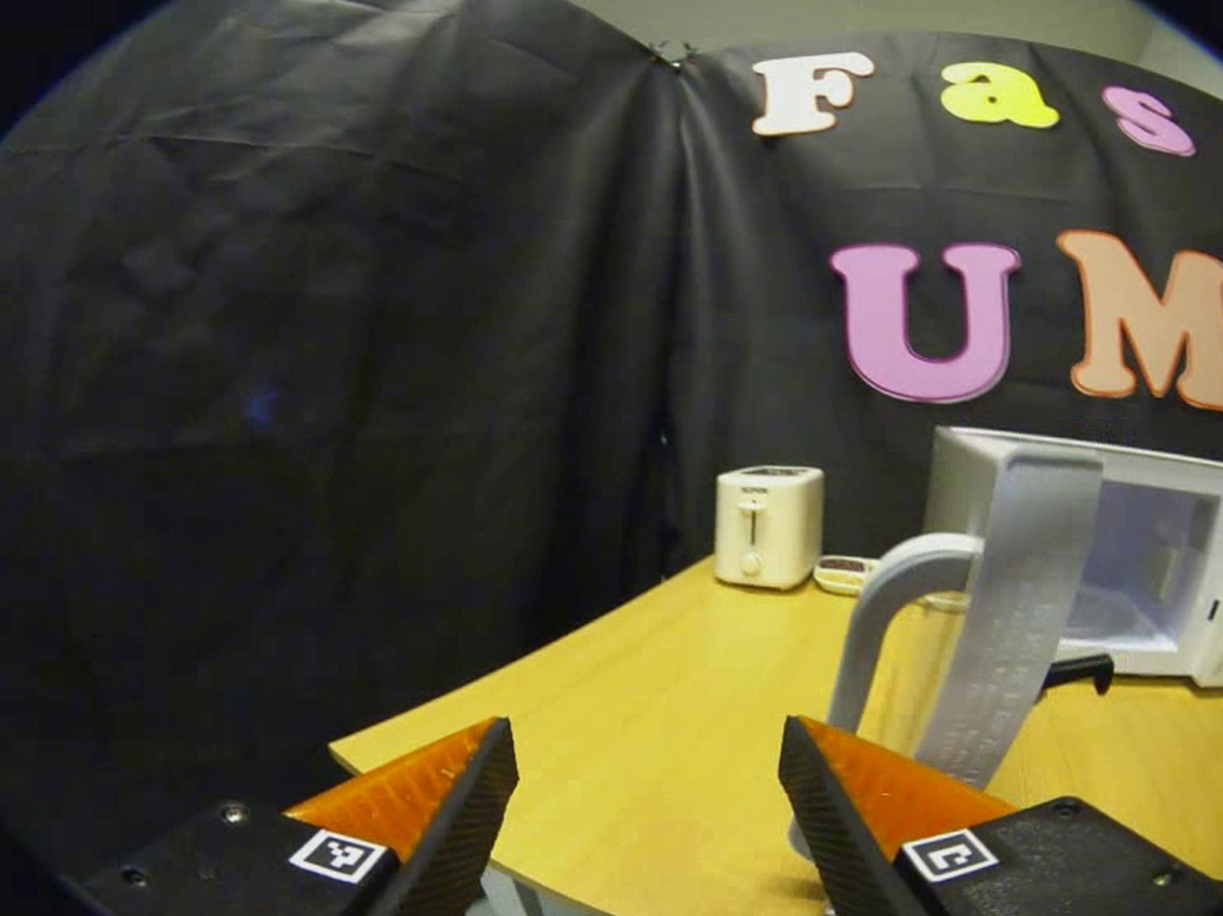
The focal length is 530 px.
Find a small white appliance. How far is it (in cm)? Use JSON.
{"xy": [769, 499], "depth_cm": 67.4}
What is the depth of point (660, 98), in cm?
85.0
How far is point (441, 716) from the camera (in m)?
0.344
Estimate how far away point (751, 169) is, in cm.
83.9
